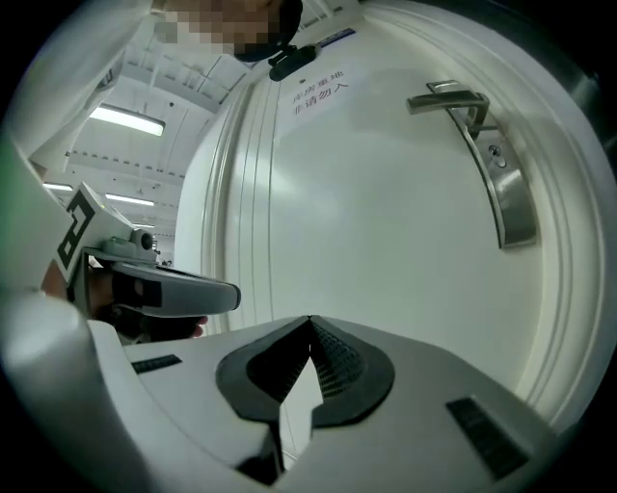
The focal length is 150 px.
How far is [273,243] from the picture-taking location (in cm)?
34.6

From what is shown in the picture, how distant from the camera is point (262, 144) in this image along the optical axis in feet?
1.390

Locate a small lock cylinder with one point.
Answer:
(496,151)

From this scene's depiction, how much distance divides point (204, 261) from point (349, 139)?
0.636m

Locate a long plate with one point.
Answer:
(515, 206)

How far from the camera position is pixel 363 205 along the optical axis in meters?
0.229

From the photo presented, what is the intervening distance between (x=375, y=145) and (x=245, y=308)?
1.721ft

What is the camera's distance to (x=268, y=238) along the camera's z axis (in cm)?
35.9

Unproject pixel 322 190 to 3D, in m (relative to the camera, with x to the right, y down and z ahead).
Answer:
(0.026, -0.111, 0.278)

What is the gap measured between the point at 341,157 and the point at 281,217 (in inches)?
7.26

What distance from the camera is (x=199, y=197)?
68.4 centimetres

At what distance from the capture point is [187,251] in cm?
73.8

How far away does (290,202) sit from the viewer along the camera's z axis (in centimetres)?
32.3

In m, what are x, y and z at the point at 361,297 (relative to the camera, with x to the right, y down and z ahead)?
(0.083, 0.083, 0.220)

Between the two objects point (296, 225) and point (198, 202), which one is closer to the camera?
point (296, 225)

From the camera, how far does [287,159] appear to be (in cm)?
34.4

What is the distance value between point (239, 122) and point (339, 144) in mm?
721

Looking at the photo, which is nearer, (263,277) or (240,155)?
(263,277)

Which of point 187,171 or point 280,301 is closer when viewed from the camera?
point 280,301

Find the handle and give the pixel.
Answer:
(454,100)
